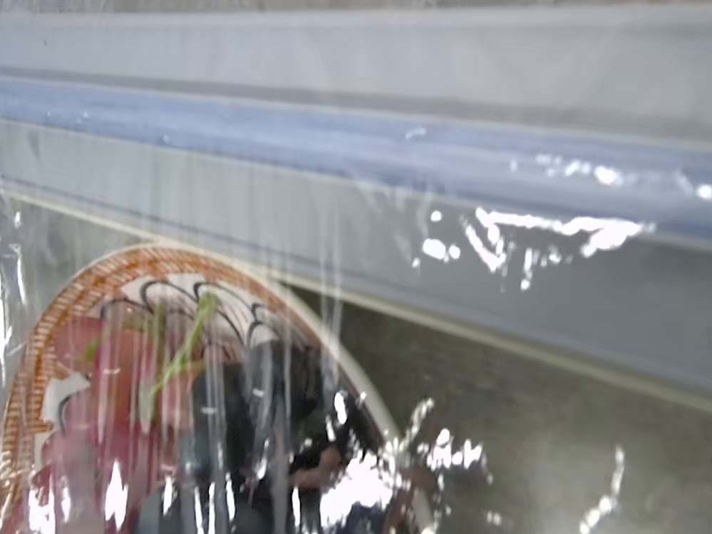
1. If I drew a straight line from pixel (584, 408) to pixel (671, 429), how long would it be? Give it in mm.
22 mm.
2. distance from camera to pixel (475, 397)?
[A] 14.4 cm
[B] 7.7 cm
[A]
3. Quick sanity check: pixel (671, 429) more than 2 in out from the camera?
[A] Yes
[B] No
[A]
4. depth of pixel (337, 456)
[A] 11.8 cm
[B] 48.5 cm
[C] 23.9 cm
[A]
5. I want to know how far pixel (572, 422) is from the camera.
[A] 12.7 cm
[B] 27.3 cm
[A]
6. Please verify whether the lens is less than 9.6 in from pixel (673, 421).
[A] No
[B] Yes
[B]
